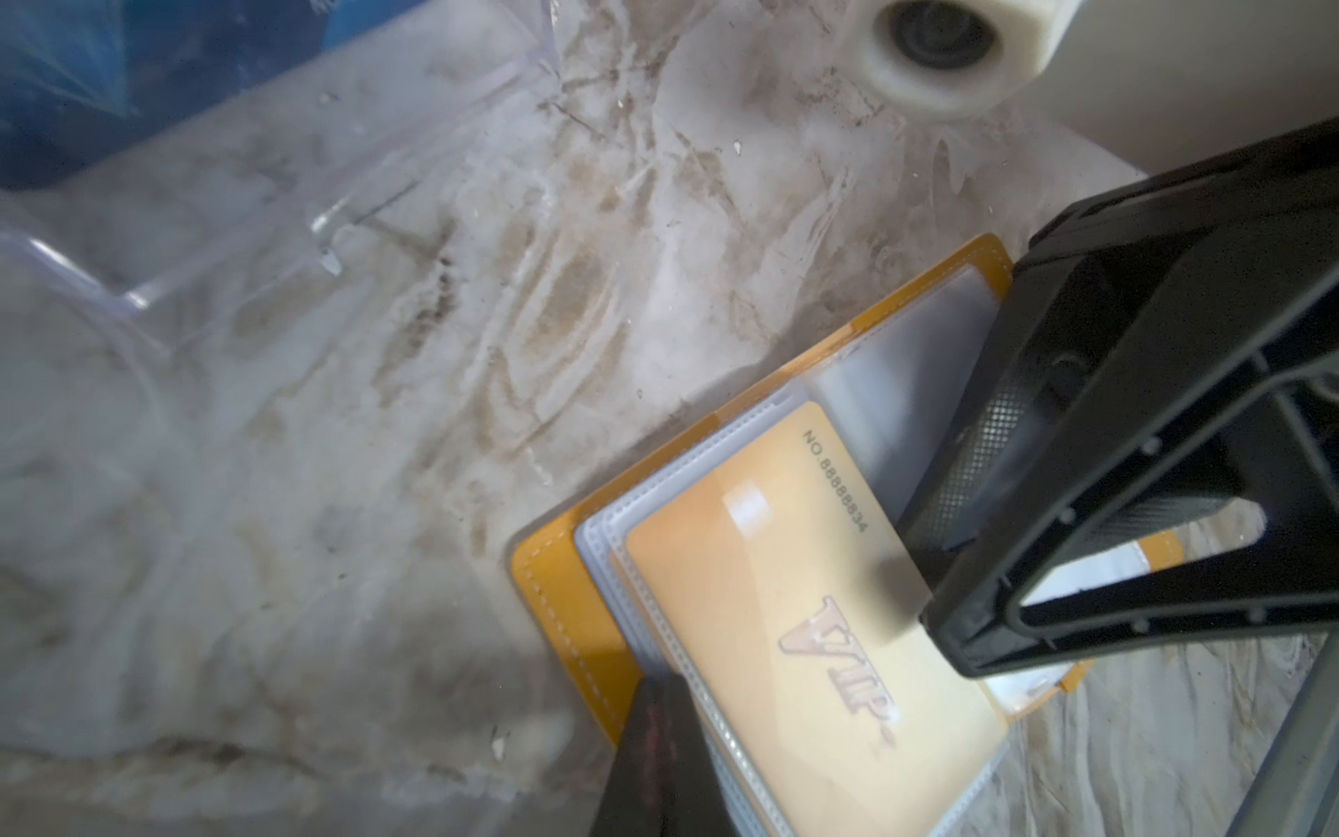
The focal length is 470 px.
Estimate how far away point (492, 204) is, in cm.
10.8
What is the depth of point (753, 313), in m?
0.131
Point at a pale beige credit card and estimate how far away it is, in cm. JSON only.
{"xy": [774, 565], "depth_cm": 9.8}
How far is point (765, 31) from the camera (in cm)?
15.4
